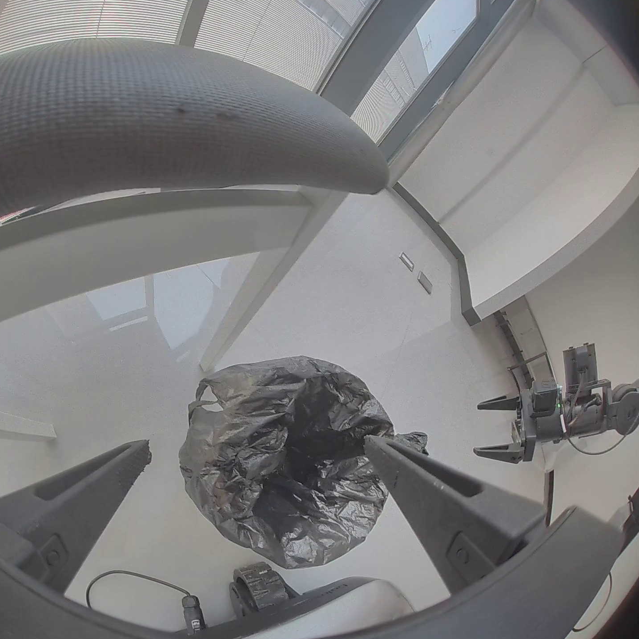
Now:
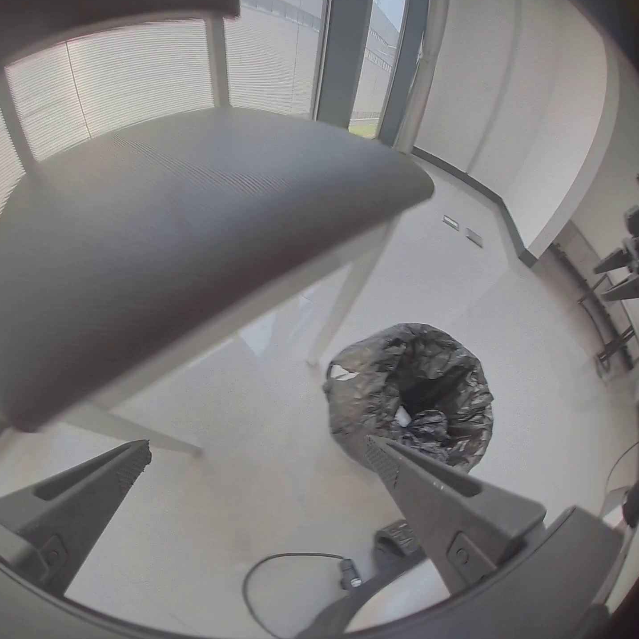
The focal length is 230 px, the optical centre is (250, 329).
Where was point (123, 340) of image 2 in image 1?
moved
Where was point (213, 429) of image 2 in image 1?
[74, 419]
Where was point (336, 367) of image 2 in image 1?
[208, 389]
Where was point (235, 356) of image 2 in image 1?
[120, 339]
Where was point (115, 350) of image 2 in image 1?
moved
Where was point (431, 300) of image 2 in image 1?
[362, 331]
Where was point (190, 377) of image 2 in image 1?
[64, 352]
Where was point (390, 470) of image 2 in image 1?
on the gripper
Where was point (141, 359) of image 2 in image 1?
moved
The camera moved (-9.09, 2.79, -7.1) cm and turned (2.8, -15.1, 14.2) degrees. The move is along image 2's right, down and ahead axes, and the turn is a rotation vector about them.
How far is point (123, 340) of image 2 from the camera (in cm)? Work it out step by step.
In image 1: it moved, so can't triangulate
Depth: about 7.5 cm
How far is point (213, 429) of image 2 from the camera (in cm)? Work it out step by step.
In image 1: (74, 419)
Lens distortion: too large to triangulate
Depth: about 45.6 cm
